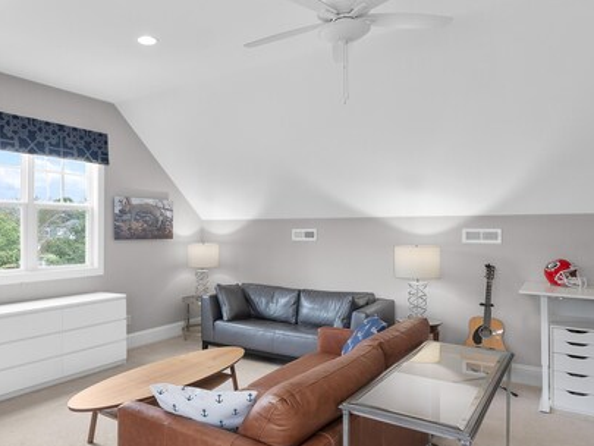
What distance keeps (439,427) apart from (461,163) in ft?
10.4

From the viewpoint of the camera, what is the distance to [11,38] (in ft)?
10.9

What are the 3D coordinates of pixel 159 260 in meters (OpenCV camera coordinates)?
(-1.78, 0.48, 5.66)

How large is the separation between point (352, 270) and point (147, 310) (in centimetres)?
255

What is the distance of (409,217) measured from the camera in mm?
5079

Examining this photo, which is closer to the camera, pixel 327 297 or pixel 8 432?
pixel 8 432

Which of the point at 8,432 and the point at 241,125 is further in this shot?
the point at 241,125

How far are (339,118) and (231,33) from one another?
4.56 feet

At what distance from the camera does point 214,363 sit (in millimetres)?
3435

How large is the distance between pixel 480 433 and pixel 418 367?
1253 millimetres

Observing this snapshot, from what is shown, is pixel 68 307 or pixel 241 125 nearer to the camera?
pixel 68 307

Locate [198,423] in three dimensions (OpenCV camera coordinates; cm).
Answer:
(-39, 80, 173)

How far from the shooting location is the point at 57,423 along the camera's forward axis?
3111mm

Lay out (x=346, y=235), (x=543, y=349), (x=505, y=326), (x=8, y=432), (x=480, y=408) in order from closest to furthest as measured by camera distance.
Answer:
(x=480, y=408), (x=8, y=432), (x=543, y=349), (x=505, y=326), (x=346, y=235)

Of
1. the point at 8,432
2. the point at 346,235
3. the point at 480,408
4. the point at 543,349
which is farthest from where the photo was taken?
the point at 346,235

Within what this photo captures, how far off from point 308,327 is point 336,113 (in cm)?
222

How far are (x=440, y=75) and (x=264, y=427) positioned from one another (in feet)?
10.1

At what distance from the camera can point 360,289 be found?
17.5ft

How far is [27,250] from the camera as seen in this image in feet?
14.0

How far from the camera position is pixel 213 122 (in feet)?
16.1

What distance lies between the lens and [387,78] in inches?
153

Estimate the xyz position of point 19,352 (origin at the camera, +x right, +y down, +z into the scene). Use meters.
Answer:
(-2.35, 1.10, 3.55)

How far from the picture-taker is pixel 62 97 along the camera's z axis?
4.56m
